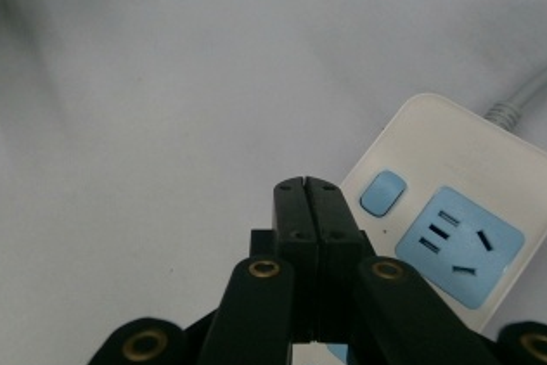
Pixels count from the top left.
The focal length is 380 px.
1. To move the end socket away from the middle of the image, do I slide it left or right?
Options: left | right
right
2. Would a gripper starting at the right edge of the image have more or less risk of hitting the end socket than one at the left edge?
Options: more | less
more
